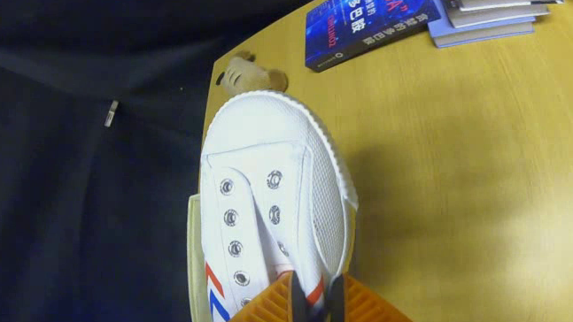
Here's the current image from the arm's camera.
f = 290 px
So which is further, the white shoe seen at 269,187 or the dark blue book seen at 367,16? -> The dark blue book.
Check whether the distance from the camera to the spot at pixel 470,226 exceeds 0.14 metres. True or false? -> True.
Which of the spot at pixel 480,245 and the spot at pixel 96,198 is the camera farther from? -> The spot at pixel 96,198.
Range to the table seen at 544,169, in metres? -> 0.240 metres.
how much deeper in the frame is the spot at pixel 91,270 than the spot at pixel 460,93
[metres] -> 0.409 metres.
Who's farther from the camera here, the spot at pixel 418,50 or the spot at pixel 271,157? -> The spot at pixel 418,50.
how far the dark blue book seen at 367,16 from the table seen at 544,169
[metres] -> 0.377 metres.
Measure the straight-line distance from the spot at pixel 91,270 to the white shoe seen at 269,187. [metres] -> 0.978 metres.
